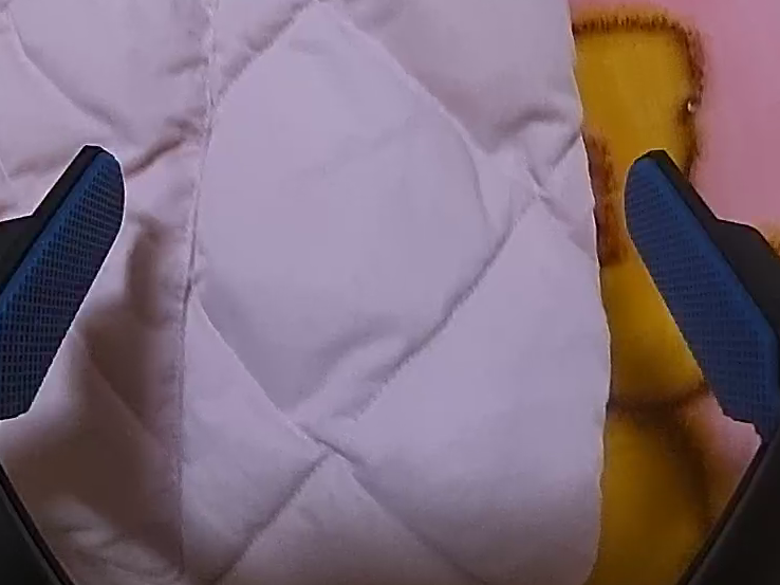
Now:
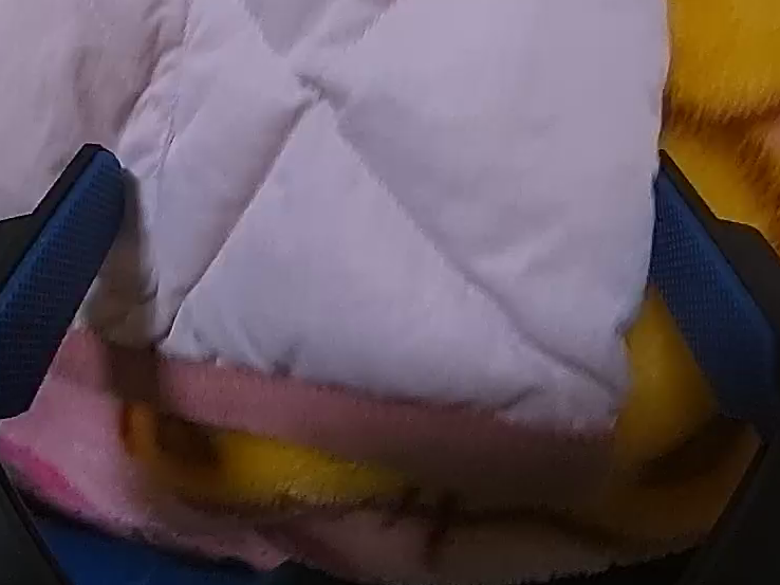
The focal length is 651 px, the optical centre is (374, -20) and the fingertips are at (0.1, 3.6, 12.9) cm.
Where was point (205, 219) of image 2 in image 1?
[231, 536]
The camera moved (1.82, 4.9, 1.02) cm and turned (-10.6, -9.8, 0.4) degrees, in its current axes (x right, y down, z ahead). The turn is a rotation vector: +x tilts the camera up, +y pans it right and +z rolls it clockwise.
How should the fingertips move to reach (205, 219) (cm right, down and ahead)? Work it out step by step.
In image 1: (231, 536)
Lens distortion: too large to triangulate
Depth: about 9.6 cm
Right of the camera: about -2.7 cm
Down from the camera: about 3.8 cm
Offset = (right, down, depth) - fingertips = (-2.7, 3.8, 9.6) - (0.1, 3.6, 12.9) = (-2.8, 0.2, -3.3) cm
If I closed now, would that point be between the fingertips? maybe
